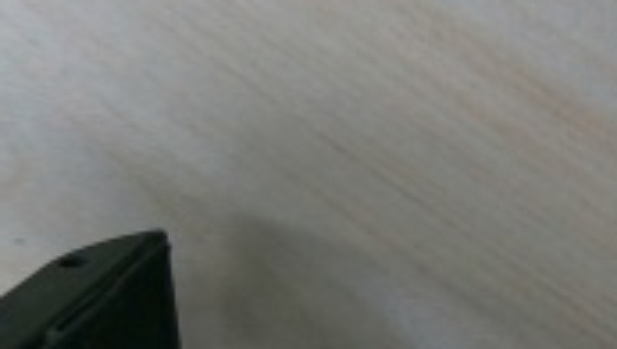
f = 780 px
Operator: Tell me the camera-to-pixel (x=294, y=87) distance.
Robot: 10.3 cm
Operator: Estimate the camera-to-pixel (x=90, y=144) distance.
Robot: 11.1 cm
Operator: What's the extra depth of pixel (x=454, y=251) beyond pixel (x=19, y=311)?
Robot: 2.7 cm
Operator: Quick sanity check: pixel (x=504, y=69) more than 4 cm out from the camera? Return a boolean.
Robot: true
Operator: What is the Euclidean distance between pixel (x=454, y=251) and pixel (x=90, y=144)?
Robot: 5.0 cm
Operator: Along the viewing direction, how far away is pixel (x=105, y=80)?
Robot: 10.9 cm
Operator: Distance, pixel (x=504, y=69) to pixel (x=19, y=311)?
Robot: 6.0 cm
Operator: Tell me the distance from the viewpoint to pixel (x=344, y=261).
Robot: 10.6 cm
